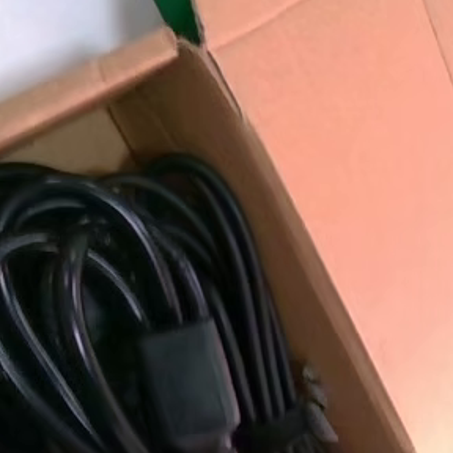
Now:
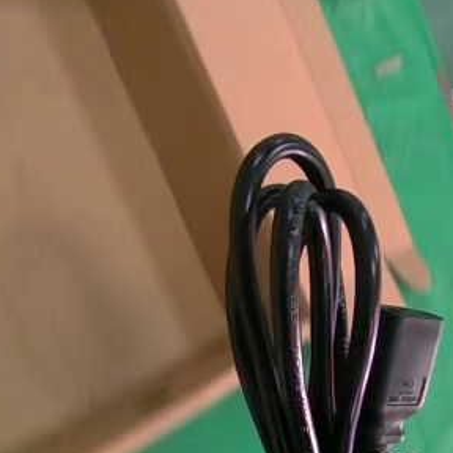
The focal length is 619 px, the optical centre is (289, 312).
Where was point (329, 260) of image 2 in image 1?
moved
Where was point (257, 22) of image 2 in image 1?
out of view
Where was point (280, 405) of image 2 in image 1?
moved
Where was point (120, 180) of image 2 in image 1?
out of view
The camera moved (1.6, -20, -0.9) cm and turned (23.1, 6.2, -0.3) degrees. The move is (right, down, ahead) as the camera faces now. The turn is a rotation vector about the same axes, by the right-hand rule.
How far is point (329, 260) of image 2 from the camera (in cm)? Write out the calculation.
In image 1: it moved, so can't triangulate
Depth by eye ~ 14.2 cm
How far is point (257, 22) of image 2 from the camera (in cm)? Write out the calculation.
In image 1: out of view, so can't triangulate
Depth by eye ~ 40.5 cm
